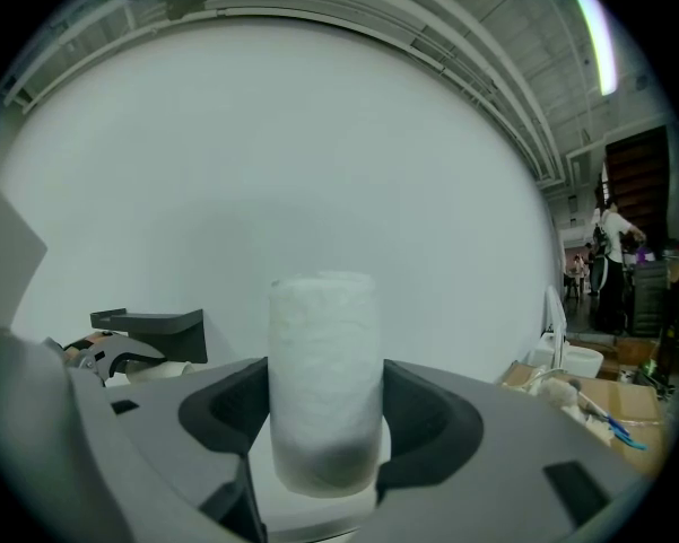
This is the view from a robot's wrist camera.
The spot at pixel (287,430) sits 0.080 metres from the camera.
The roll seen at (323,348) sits 0.088 metres from the camera.
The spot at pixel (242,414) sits 0.065 metres from the camera.
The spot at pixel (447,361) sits 0.421 metres from the camera.
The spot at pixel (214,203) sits 0.256 metres from the camera.
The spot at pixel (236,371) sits 0.076 metres from the camera.
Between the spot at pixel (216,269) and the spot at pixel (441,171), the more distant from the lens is the spot at pixel (441,171).
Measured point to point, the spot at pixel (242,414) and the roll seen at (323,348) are 0.058 metres apart.
